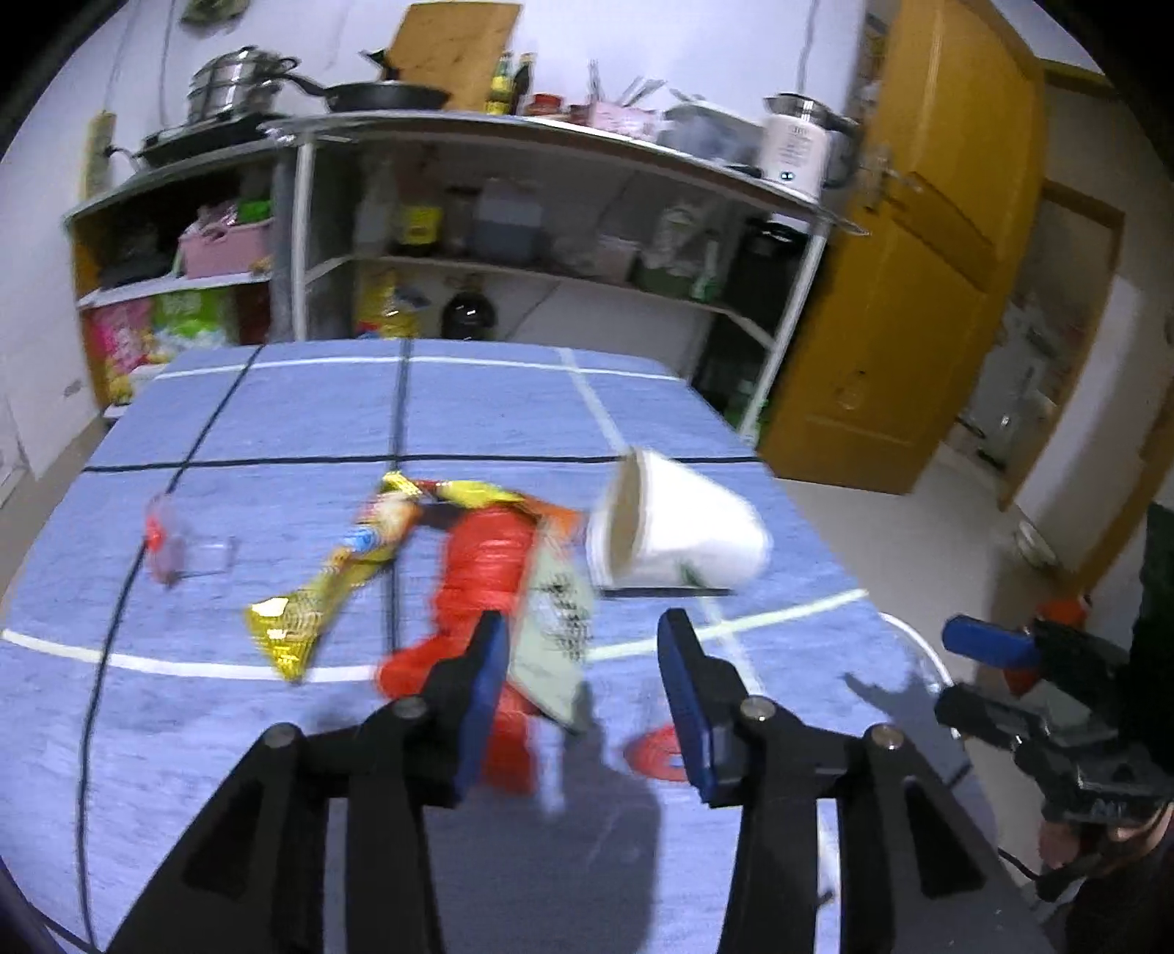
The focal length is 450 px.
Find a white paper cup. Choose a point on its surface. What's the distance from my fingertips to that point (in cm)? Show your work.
Where the fingertips would meet: at (580, 620), depth: about 13.1 cm
White paper cup: at (666, 525), depth: about 20.6 cm
Ahead = object depth - fingertip depth = 20.6 - 13.1 = 7.5 cm
Right of the fingertips: about 3.9 cm
Down from the fingertips: about -2.5 cm
Straight-line distance = sqrt(ahead^2 + right^2 + down^2) = sqrt(7.5^2 + 3.9^2 + (-2.5)^2) = 8.8 cm
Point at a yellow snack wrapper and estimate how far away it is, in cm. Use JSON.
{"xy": [287, 624], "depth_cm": 15.2}
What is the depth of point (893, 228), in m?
0.75
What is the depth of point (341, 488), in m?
0.25
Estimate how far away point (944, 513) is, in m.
1.40
